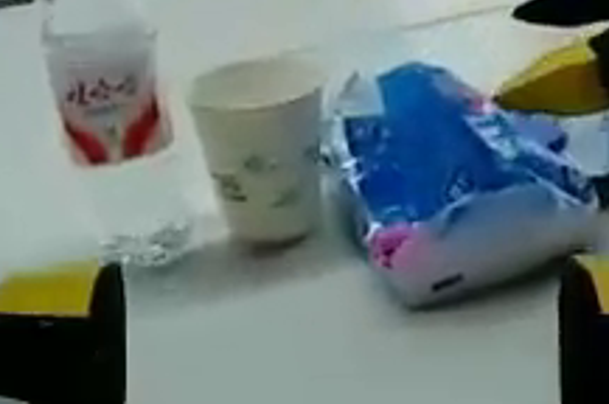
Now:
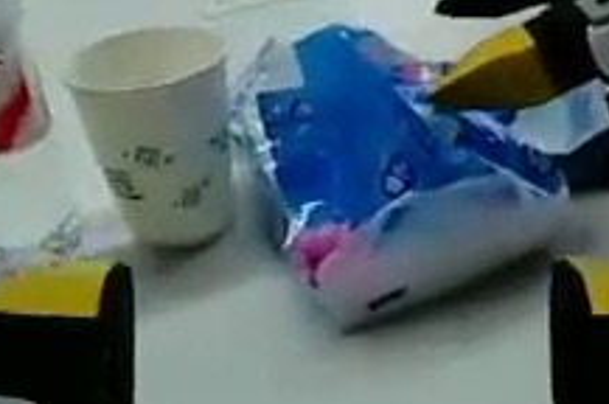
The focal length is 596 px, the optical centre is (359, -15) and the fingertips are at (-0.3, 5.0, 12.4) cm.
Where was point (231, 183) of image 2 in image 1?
[320, 192]
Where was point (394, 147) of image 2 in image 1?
[458, 161]
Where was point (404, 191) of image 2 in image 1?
[464, 195]
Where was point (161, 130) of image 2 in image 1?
[267, 143]
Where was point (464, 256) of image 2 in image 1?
[511, 251]
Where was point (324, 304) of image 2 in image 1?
[394, 286]
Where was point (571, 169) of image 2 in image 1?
[604, 188]
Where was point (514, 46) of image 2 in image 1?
[578, 59]
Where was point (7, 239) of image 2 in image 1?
[126, 231]
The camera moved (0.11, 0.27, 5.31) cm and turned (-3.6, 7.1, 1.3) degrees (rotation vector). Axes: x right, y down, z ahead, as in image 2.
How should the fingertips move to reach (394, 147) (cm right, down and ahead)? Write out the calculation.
In image 1: (458, 161)
Lens distortion: too large to triangulate
Depth by eye ≈ 21.9 cm
Right of the camera = (x − centre x) × depth / focal length = (394 − 359) × 21.9 / 596 = 1.3 cm
Down from the camera = (y − centre y) × depth / focal length = (147 − (-15)) × 21.9 / 596 = 6.0 cm
From the fingertips = (right, down, depth) − fingertips = (1.3, 6.0, 21.9) − (-0.3, 5.0, 12.4) = (1.6, 1.0, 9.5) cm
Would the fingertips close on that exact spot? no
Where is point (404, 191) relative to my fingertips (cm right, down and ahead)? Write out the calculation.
In image 1: (464, 195)
Lens distortion: too large to triangulate
Depth by eye ≈ 20.1 cm
Right of the camera ≈ 1.6 cm
Down from the camera ≈ 7.3 cm
From the fingertips = (right, down, depth) − fingertips = (1.6, 7.3, 20.1) − (-0.3, 5.0, 12.4) = (1.9, 2.3, 7.7) cm
Would the fingertips close on that exact spot? no
